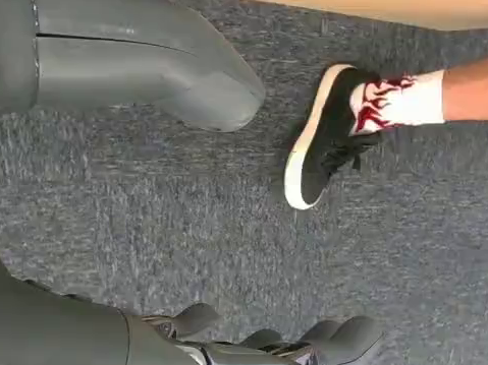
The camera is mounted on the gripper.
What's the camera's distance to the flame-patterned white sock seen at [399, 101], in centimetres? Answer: It's roughly 72.5 cm from the lens.
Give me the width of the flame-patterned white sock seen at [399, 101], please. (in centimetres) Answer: About 7.5 cm, judging by the image.
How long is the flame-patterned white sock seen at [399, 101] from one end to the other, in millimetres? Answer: My estimate is 149 mm.
